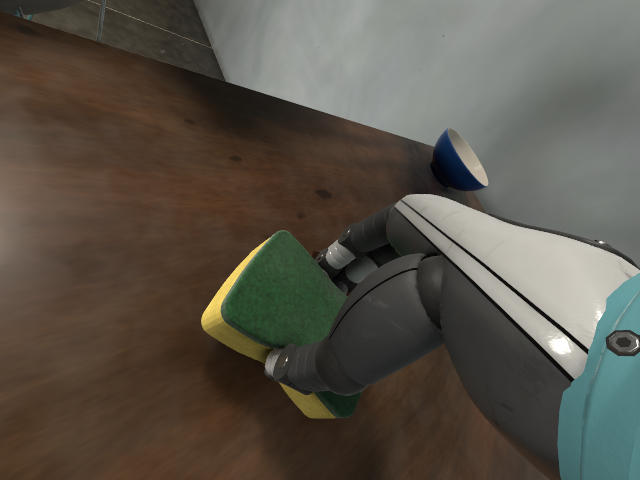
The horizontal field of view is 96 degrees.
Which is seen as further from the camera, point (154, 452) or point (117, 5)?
point (117, 5)

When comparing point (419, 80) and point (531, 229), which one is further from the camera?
point (419, 80)

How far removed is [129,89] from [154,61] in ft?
0.165

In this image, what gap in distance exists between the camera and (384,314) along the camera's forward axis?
3.30 inches

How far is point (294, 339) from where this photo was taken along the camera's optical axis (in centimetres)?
14.6

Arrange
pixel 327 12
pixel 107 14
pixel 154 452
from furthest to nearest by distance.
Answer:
pixel 107 14 > pixel 327 12 > pixel 154 452

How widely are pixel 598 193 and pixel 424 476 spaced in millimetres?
711

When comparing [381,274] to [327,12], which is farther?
[327,12]

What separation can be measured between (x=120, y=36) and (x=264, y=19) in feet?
2.052

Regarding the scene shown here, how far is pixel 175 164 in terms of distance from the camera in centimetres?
22.6

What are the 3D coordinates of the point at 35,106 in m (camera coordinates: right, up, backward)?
(-0.178, 0.084, -0.180)

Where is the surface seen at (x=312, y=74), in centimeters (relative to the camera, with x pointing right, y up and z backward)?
(-3.0, 65.7, -114.0)

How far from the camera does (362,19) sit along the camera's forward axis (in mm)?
965

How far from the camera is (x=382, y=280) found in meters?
0.088

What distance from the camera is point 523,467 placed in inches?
13.81

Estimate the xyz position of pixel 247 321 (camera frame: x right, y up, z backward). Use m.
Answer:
(-0.034, -0.038, -0.133)

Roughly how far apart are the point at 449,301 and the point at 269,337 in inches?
3.65

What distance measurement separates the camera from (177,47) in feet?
4.724

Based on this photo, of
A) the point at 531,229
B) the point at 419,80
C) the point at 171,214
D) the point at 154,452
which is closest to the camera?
the point at 531,229

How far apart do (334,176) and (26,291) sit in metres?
0.297

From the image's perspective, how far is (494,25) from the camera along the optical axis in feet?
2.361

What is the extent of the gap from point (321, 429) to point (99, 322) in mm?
160

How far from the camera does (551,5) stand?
0.644 metres
